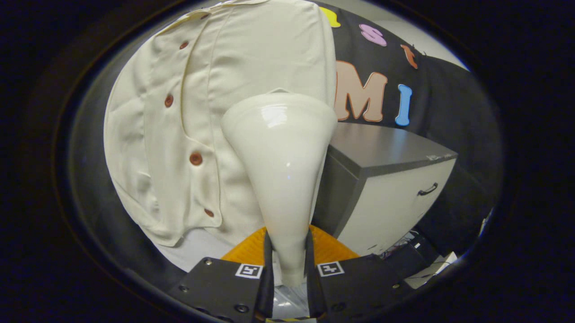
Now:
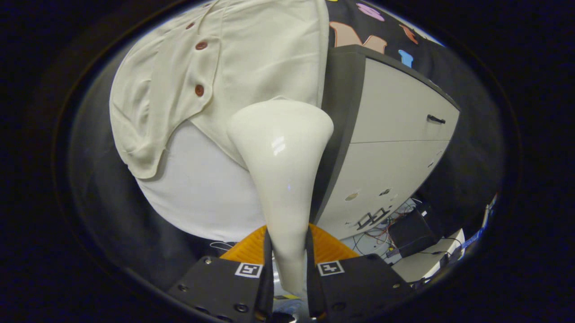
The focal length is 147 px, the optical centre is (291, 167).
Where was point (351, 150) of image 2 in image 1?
[342, 234]
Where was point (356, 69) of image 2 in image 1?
[355, 182]
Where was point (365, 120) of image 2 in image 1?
[357, 215]
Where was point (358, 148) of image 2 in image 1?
[348, 231]
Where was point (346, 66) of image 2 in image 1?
[346, 175]
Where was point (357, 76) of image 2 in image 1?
[355, 188]
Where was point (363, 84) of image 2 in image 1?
[359, 192]
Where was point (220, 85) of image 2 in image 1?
[226, 195]
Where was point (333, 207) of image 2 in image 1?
hidden
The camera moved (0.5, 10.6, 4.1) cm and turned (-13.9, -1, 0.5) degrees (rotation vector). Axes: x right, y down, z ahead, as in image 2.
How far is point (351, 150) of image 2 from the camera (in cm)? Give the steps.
Match in image 1: (342, 234)
Lens distortion: too large to triangulate
Depth: about 20.8 cm
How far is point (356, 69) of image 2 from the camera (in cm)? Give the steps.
Match in image 1: (355, 182)
Lens distortion: too large to triangulate
Depth: about 11.7 cm
